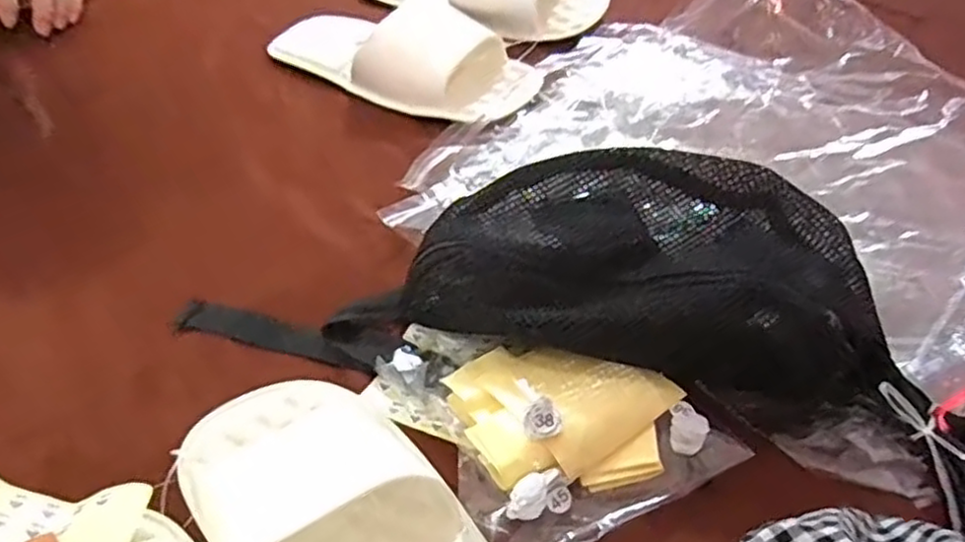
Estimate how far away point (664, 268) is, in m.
0.392
